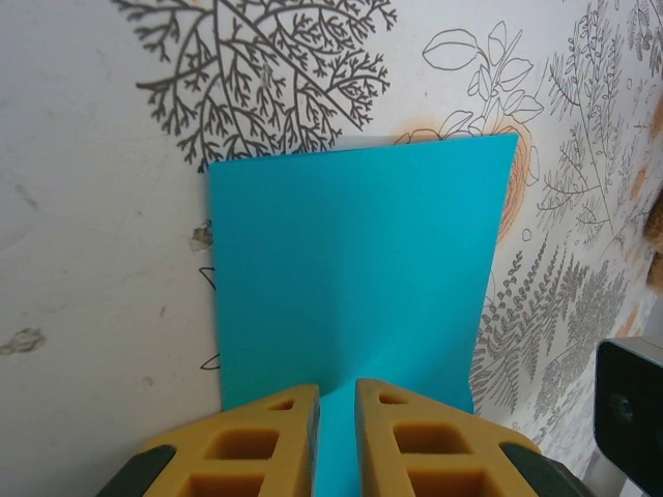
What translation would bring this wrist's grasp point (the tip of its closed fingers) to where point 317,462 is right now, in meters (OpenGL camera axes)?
(-0.004, -0.019, -0.009)

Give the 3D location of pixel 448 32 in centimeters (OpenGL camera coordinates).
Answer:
(2.6, 4.6, -8.6)

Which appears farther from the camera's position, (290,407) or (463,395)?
(463,395)

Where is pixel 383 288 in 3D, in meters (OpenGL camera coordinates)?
(0.014, -0.009, -0.098)

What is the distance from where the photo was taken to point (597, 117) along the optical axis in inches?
6.31

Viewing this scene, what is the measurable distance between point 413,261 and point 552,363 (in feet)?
0.591

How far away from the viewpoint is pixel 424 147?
3.61 inches

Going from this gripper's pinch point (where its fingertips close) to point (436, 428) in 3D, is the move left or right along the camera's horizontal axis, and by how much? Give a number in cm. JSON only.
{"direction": "right", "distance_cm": 1.7}

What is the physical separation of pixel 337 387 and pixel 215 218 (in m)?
0.055

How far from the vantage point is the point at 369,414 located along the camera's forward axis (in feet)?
0.242

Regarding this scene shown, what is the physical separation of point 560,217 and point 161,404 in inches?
6.46

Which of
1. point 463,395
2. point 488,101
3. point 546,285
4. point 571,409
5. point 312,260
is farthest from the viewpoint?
point 571,409

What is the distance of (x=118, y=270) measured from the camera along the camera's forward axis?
56 millimetres

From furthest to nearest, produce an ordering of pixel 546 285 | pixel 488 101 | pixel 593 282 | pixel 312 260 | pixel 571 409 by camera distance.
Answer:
pixel 571 409, pixel 593 282, pixel 546 285, pixel 488 101, pixel 312 260

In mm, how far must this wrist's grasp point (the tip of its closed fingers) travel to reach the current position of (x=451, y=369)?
62

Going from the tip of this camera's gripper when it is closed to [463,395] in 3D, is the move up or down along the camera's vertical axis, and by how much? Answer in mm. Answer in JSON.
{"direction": "down", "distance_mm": 20}

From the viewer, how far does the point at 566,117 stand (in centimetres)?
14.0

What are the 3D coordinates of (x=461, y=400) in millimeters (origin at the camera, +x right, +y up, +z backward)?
(51, -57, -153)

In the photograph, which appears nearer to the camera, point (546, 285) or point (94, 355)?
point (94, 355)

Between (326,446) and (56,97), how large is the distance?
94 millimetres

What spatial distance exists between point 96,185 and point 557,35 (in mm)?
130

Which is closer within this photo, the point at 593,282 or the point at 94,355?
the point at 94,355

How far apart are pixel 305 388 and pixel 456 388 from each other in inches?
3.28

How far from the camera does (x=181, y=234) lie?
61 mm

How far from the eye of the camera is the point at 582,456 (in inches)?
18.15

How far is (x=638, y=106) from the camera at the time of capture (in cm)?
19.1

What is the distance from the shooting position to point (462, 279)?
12.3 cm
